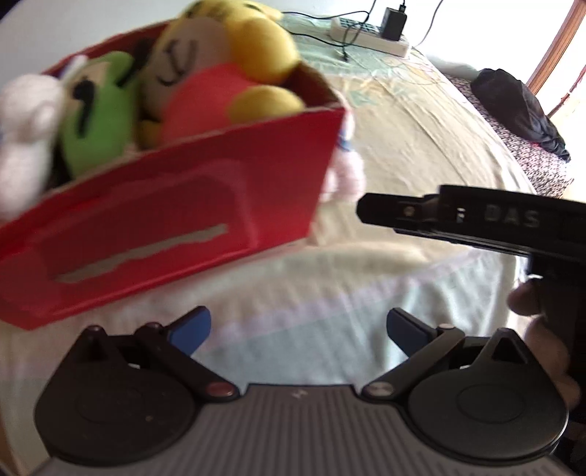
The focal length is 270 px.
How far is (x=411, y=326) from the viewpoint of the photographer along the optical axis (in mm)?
108

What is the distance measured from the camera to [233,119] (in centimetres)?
10.9

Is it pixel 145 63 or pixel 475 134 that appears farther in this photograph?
pixel 475 134

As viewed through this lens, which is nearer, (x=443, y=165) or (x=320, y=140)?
(x=320, y=140)

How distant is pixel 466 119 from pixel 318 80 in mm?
382

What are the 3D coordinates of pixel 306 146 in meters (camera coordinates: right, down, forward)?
(0.002, -0.047, 0.128)

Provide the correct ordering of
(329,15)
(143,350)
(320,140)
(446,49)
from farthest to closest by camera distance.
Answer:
(446,49), (329,15), (320,140), (143,350)

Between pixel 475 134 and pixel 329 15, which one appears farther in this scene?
pixel 329 15

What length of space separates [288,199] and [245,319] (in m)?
0.092

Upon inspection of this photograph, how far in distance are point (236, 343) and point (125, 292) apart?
94 mm

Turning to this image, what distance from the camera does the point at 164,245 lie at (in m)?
0.146

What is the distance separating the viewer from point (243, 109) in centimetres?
10.6

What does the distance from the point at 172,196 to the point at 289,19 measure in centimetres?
59.3

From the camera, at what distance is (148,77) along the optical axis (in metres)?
0.142

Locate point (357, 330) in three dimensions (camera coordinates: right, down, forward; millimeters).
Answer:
(42, 67, 198)

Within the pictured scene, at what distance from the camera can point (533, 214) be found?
62 mm

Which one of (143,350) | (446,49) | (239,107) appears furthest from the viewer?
(446,49)

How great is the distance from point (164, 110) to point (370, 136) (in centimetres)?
23.3

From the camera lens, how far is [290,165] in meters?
0.136

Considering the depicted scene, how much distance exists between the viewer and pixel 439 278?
0.744 feet

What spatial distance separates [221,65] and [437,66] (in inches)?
35.95

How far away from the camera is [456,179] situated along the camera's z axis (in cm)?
29.1

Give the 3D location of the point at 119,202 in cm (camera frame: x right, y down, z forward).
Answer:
(-8.1, -1.8, 10.0)
